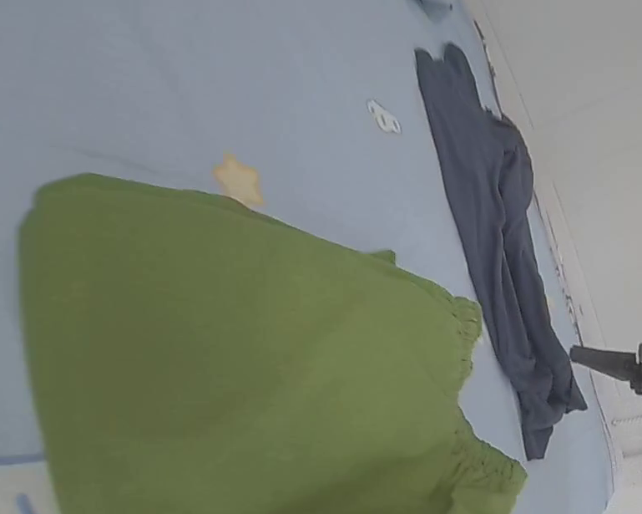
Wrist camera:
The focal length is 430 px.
Estimate the camera's range to the surface at <63, 324>. Give it in metres.
Its depth is about 0.138 metres.
What's the distance to the surface at <640, 99> from the camera position? Give it in metres.
That's 0.729 metres.
Tell me how far into the scene the surface at <387, 161> sits, measured from the camera. Give it in metres.
Depth: 0.428 metres.
distance camera the surface at <422, 501>
Give it in metres.
Maybe 0.209 metres.
So how far away from us is the surface at <187, 65> in this picture? Give it in metres.
Around 0.286 metres.
Which one is more distant from the lens: the surface at <220, 61> or the surface at <619, 132>?
That's the surface at <619, 132>.
